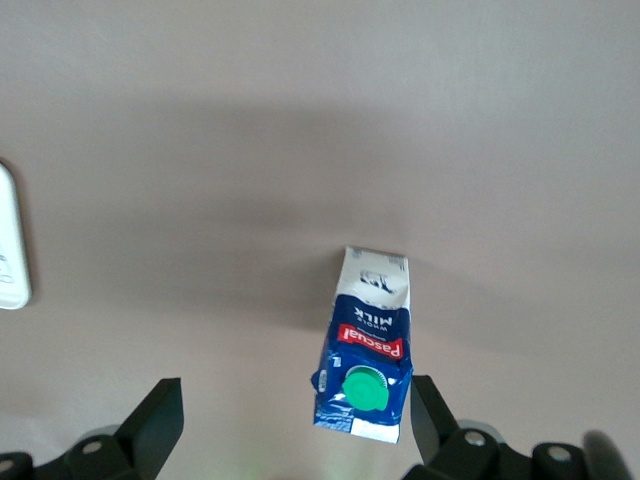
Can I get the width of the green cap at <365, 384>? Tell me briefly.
About 0.032 m across.
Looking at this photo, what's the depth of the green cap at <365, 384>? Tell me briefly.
That's 0.288 m.
